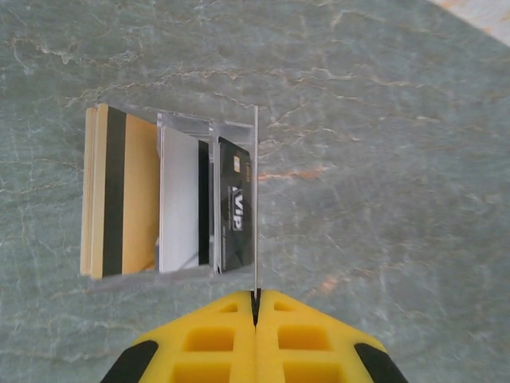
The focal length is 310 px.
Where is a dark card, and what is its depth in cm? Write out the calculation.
Position in the image: (234, 159)
Endpoints: (235, 144), (236, 268)
Size in the image = √((236 − 235)² + (268 − 144)²) = 124 px
Actual size ≈ 8.5 cm
Distance = focal length × actual size / size in the image = 310 × 8.5 / 124 = 21.2 cm
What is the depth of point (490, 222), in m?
0.363
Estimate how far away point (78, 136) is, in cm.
22.0
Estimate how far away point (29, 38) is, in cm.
21.6
